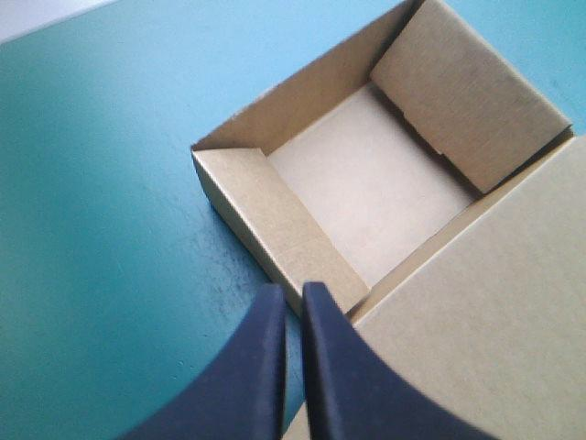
Please tell me the depth of the surface at x=92, y=148 as seen from the camera. Reply in plain English. About 46.2 cm.
Taking the surface at x=354, y=63 as the reference, how far behind it is the surface at x=219, y=73 in depth? Reply in plain English. 9.2 cm more distance.
Say whether the surface at x=71, y=390 is located less than 20 cm from the camera that shot this. (Y/N) N.
Roughly how far is the surface at x=354, y=63 from the surface at x=71, y=390 in the actual scene? Reply in plain English. 36.6 cm
Give an estimate of the distance between the surface at x=195, y=248 and the surface at x=556, y=27. Reply in plain English. About 49.2 cm, straight-line.
